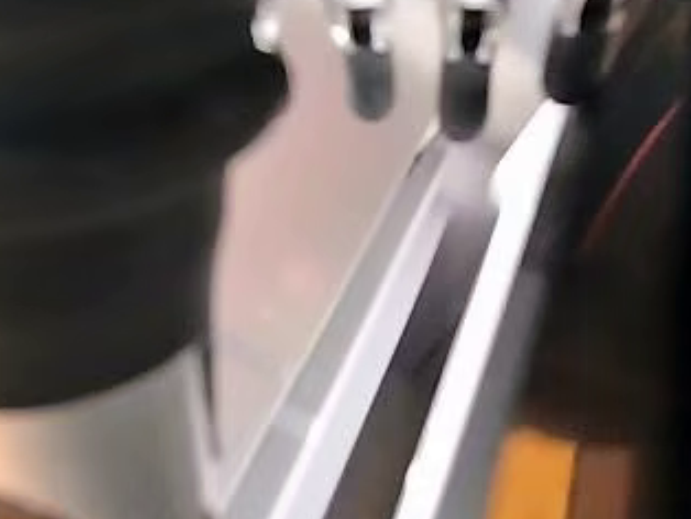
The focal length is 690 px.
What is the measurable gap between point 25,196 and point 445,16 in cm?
9.0

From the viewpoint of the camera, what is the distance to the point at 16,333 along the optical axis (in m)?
0.06

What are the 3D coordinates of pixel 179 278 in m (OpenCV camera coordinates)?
(-0.015, 0.002, 0.064)

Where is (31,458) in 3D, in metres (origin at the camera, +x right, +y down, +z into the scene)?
(-0.032, 0.021, 0.073)

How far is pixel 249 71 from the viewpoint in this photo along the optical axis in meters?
0.06

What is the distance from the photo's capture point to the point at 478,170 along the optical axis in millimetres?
211

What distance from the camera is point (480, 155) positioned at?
0.21 m

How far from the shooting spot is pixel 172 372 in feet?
0.24

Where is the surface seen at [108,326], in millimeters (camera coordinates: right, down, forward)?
(-22, 6, 64)

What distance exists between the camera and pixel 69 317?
0.204 ft

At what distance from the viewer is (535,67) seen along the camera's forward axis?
0.18m

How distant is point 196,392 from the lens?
3.28 inches

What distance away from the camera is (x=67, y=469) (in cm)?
7.7
